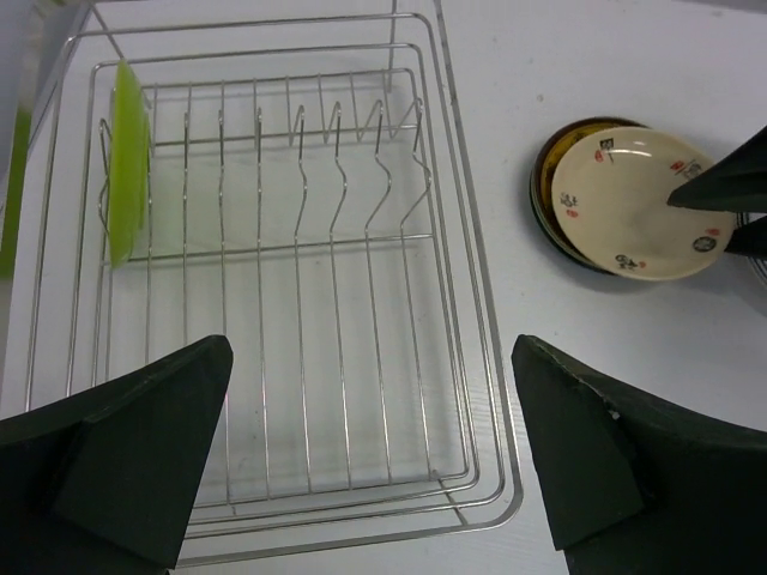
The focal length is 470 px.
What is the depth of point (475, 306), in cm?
40.3
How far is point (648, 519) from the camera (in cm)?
7.1
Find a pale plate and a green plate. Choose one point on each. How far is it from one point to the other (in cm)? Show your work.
Pale plate: pixel (616, 179), depth ~ 42.7 cm
Green plate: pixel (132, 206), depth ~ 36.7 cm
Gap in the image plane ~ 41.1 cm
Depth gap = 42.7 - 36.7 = 6.0 cm
Distance = sqrt(gap in the image plane**2 + depth gap**2) = sqrt(41.1**2 + 6.0**2) = 41.5 cm
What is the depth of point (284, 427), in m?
0.37
